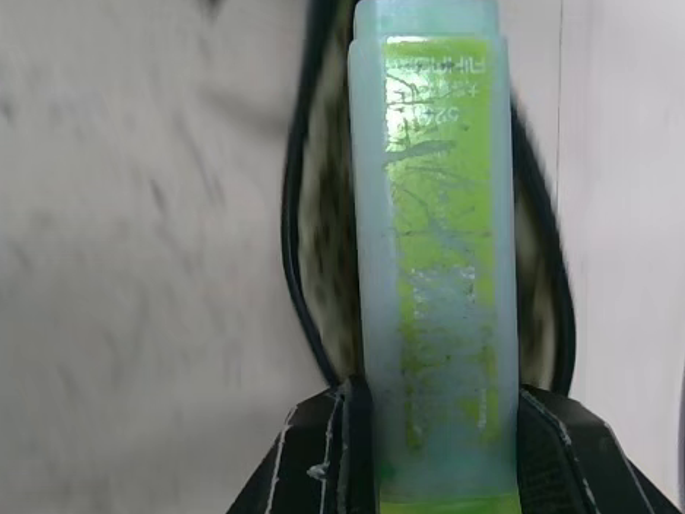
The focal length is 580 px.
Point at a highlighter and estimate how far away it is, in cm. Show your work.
Location: (433, 329)
Edge pixels: (362, 345), (517, 339)
Size in the image = √((517 − 362)² + (345 − 339)²) = 155 px
Real size ≈ 2.4 cm
Distance from the camera = focal length × real size ÷ size in the image = 580 × 2.4 ÷ 155 = 9.0 cm
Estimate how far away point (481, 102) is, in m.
0.09
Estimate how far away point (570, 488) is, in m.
0.07
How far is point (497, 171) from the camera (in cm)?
8.9
